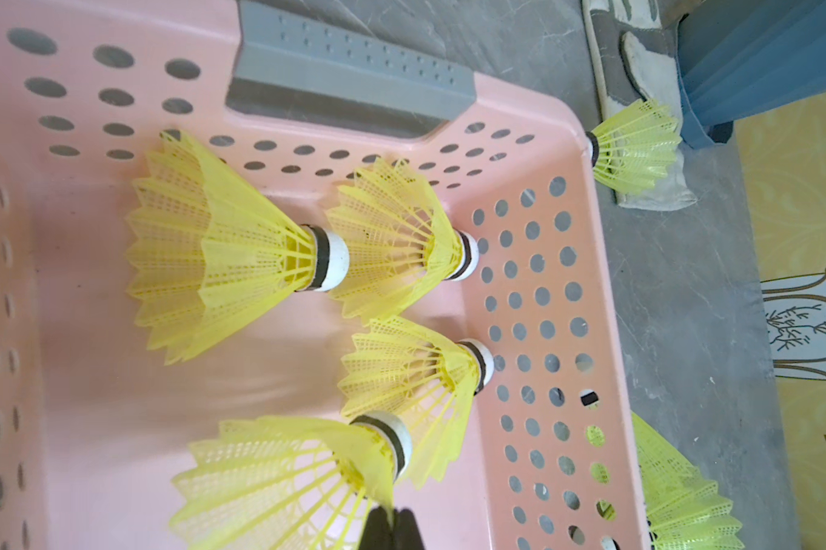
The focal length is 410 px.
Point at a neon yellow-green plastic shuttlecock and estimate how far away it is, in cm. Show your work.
Position in the image: (418, 377)
Edges: (347, 372), (467, 422)
Size in pixels = sqrt((467 - 347)^2 + (422 - 372)^2) = 130 px
Actual size: about 5.8 cm
Depth = focal length * actual size / size in pixels = 410 * 5.8 / 130 = 18.3 cm
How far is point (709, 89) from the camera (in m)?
0.394
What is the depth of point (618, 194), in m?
0.339
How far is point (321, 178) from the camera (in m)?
0.175
